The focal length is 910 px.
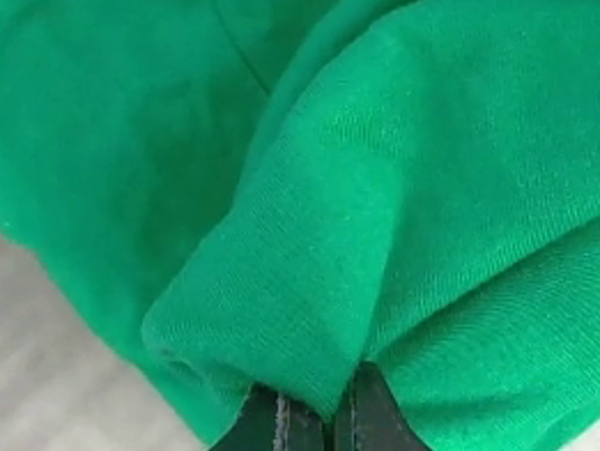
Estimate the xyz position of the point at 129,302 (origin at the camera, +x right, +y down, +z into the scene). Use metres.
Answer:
(-0.041, 0.019, 0.222)

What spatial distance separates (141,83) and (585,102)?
0.126 metres

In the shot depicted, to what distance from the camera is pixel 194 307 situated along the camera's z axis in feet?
0.439

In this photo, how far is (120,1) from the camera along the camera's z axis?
0.225 metres

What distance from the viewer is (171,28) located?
0.226 metres

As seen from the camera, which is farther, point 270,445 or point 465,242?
point 465,242

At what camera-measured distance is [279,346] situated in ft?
0.405

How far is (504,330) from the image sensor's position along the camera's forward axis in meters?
0.132

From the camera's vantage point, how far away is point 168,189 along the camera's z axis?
0.732 ft

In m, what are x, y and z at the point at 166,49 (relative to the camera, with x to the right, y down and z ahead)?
(-0.032, -0.043, 0.225)

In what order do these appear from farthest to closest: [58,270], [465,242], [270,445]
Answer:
[58,270] → [465,242] → [270,445]

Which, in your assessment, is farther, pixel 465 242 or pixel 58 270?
pixel 58 270

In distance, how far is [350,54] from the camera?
145mm

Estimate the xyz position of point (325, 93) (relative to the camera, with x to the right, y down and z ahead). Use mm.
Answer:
(4, -21, 143)

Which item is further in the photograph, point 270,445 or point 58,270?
point 58,270

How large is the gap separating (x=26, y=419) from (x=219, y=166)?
3.42 inches

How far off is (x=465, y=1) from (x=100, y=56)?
11.0cm

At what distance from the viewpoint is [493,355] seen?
13.3cm

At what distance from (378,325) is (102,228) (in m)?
0.109

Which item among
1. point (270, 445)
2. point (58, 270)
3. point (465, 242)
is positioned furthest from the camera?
point (58, 270)

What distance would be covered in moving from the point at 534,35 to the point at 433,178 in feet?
0.086

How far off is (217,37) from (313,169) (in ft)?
0.327

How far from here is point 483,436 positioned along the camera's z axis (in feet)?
0.469
